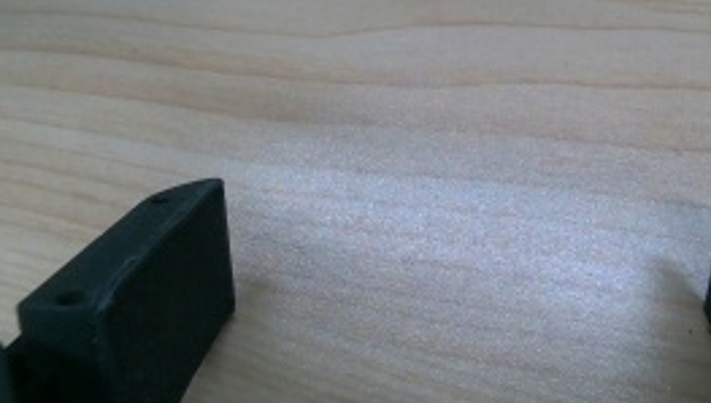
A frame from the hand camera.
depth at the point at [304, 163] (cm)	8
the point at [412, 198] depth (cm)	7
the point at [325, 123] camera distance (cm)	8
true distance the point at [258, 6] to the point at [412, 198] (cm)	4
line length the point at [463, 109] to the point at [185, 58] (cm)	4
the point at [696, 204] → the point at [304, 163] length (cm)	5
